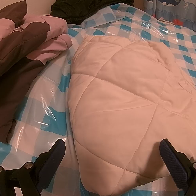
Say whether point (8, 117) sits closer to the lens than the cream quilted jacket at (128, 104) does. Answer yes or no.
no
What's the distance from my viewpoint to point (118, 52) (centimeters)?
20.5 cm
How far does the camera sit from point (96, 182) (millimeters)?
113 mm
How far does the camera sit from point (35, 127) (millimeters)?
229 mm
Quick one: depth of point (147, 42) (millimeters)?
255 mm
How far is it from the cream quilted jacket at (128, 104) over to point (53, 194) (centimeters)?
19.4 cm
